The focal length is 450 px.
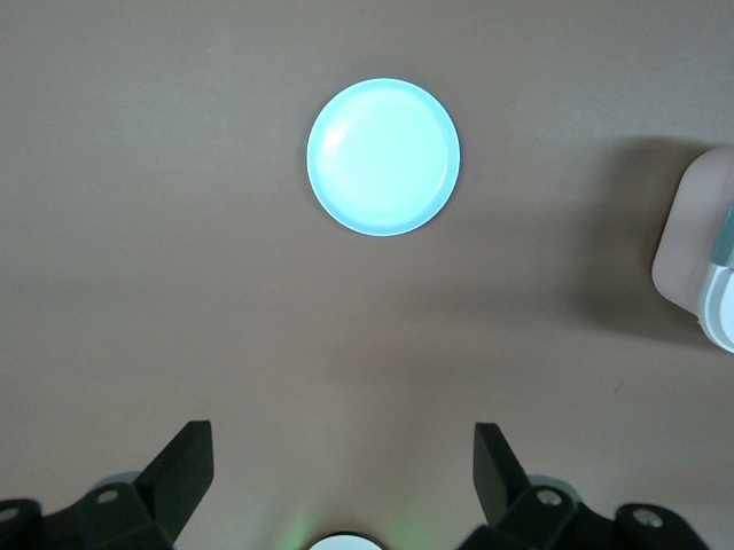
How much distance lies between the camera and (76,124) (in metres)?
0.552

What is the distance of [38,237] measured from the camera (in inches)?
23.16

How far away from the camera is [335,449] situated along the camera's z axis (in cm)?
66.0

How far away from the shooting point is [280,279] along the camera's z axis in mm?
597

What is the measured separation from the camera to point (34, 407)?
0.652m

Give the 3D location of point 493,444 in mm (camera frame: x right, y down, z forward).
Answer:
(37, 49, 132)

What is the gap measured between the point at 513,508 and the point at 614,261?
562 millimetres

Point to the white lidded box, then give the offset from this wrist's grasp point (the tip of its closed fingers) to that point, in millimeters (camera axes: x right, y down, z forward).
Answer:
(697,245), offset (369, -100, 318)

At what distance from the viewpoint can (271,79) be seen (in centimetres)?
53.5

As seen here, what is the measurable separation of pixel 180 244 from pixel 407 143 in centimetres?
32.3

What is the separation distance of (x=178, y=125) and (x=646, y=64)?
57.1 centimetres

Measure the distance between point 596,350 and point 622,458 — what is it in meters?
0.185

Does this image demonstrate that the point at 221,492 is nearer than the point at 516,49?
No

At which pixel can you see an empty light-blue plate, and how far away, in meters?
(382, 157), 0.546 meters

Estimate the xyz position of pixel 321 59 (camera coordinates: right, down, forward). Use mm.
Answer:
(-59, -265, 529)

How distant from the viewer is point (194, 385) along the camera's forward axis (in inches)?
25.13

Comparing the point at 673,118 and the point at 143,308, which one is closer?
the point at 673,118

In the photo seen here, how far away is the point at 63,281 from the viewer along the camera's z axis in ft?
1.978
